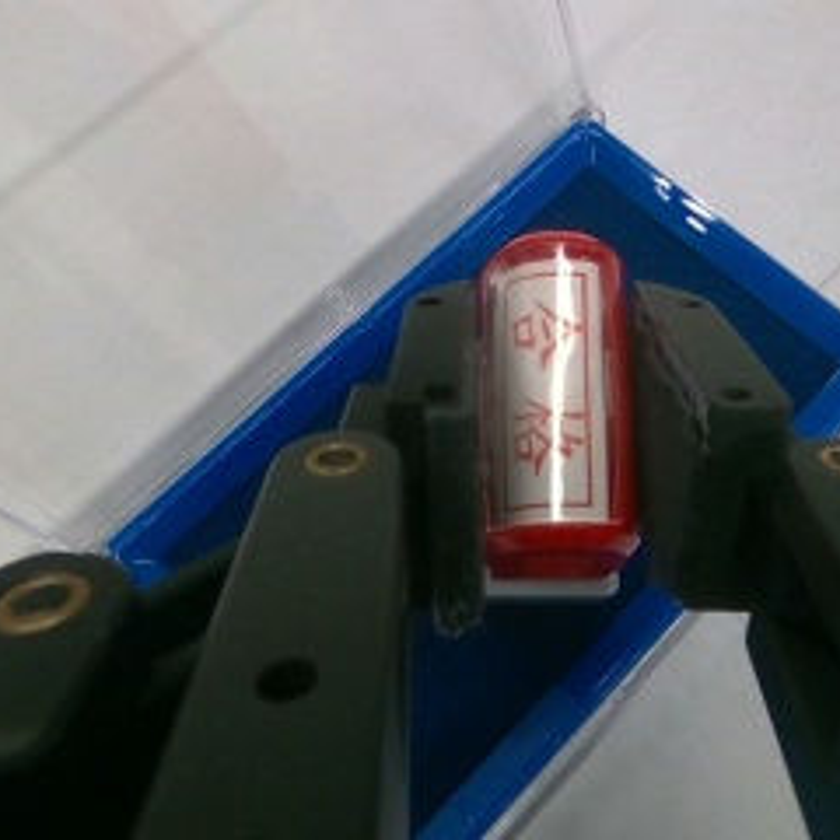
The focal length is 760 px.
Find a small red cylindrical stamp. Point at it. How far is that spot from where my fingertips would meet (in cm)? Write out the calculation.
Where the fingertips would meet: at (534, 387), depth ~ 10.8 cm
Small red cylindrical stamp: at (554, 306), depth ~ 10.4 cm
Forward = object depth - fingertip depth = 10.4 - 10.8 = -0.4 cm
Right of the fingertips ~ 0.3 cm
Down from the fingertips ~ -1.1 cm
Total distance = sqrt(forward**2 + right**2 + down**2) = sqrt((-0.4)**2 + 0.3**2 + (-1.1)**2) = 1.2 cm
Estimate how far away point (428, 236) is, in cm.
17.3
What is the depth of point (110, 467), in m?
0.159
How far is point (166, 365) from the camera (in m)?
0.166
